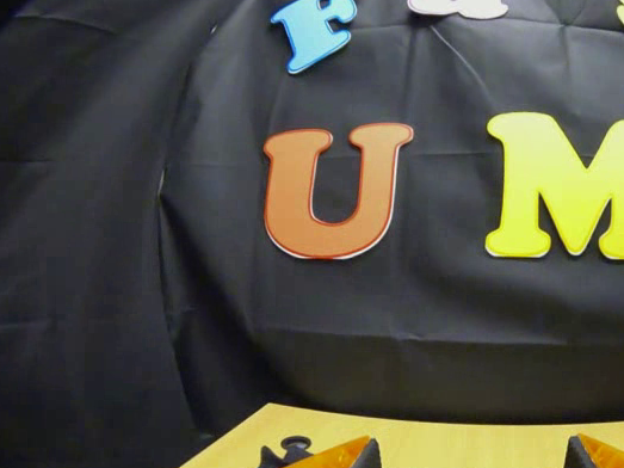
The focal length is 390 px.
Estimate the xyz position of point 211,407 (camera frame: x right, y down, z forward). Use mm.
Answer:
(-317, 490, 929)

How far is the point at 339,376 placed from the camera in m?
0.746

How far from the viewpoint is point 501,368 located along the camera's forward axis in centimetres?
58.4

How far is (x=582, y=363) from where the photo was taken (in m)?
0.510

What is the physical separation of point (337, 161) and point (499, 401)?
63.3 centimetres

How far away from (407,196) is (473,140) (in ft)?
0.567

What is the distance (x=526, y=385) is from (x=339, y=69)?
0.866 meters

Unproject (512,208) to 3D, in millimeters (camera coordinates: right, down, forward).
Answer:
(344, -59, 601)

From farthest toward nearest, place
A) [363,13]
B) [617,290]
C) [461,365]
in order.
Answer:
1. [363,13]
2. [461,365]
3. [617,290]

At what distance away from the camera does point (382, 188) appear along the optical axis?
2.392ft

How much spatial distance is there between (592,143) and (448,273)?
39.0 centimetres

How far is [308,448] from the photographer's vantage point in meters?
0.574

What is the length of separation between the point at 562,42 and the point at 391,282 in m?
0.665

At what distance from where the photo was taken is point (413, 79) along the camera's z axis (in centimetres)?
73.7

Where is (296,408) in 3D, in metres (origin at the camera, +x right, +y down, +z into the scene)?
(-0.062, 0.411, 0.756)

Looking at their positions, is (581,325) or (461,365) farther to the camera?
(461,365)

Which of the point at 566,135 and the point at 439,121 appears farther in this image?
the point at 439,121

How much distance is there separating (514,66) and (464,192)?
322 millimetres

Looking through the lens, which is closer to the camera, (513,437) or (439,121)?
(513,437)

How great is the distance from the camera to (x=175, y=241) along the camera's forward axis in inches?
36.96

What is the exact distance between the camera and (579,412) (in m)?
0.505

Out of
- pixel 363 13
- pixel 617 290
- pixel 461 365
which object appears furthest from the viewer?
pixel 363 13

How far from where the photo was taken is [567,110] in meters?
0.569
